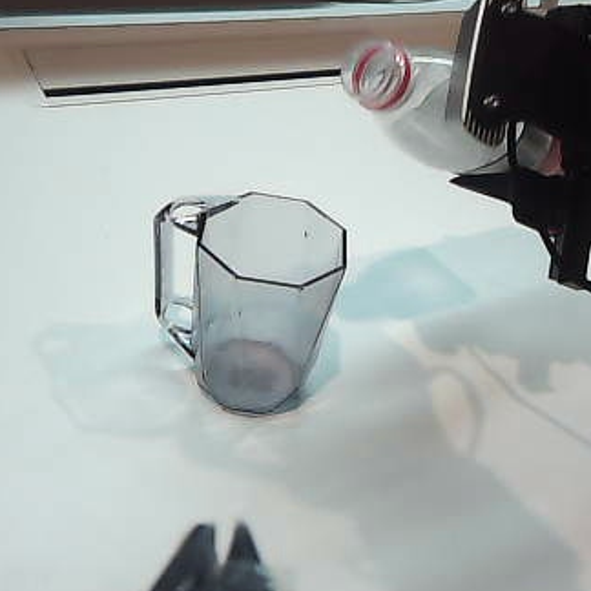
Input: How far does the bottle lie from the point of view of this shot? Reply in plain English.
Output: The image puts the bottle at a depth of 409 millimetres.
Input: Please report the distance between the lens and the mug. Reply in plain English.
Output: The camera is separated from the mug by 424 millimetres.
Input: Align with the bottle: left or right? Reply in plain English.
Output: Measured against the claw, the bottle lies right.
